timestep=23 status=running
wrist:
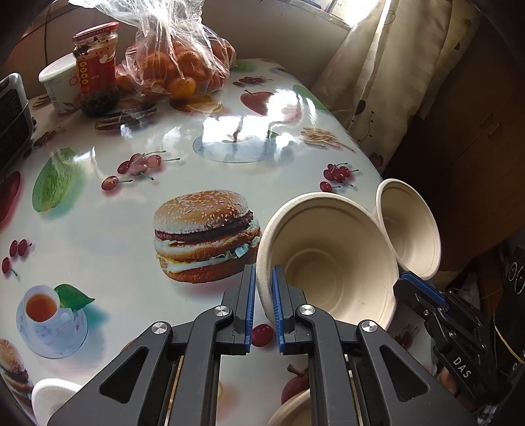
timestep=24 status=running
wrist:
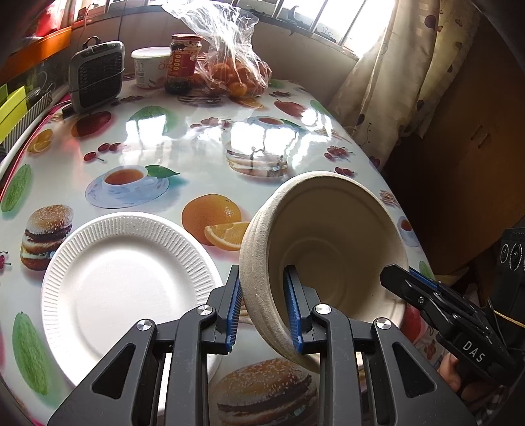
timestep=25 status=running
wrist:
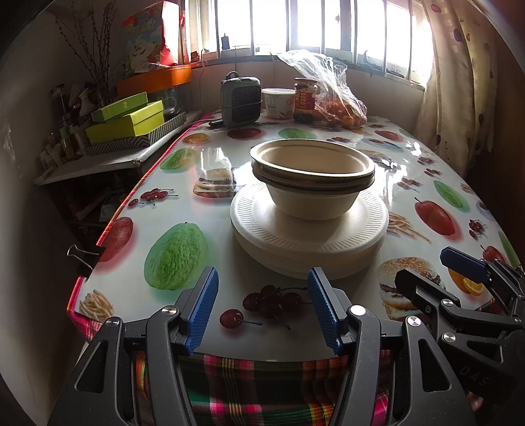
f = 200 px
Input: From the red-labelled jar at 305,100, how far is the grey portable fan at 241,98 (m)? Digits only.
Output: 0.178
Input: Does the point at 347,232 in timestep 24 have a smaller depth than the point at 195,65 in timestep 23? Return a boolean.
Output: True
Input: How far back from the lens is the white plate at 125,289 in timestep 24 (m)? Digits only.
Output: 0.140
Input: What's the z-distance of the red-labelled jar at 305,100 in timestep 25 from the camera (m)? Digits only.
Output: 0.477
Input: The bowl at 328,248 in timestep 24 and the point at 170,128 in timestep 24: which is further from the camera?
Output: point at 170,128 in timestep 24
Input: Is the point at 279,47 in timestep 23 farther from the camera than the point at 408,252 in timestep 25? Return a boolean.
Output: True
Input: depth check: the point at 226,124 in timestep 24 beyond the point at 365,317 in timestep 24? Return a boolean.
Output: True
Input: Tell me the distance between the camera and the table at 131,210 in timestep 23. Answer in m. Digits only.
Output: 0.154
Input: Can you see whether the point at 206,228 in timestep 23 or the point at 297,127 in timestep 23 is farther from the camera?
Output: point at 297,127 in timestep 23
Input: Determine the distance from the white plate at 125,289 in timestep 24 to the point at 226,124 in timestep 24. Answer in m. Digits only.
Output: 0.290
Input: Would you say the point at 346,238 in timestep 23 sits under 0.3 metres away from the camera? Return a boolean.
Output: True
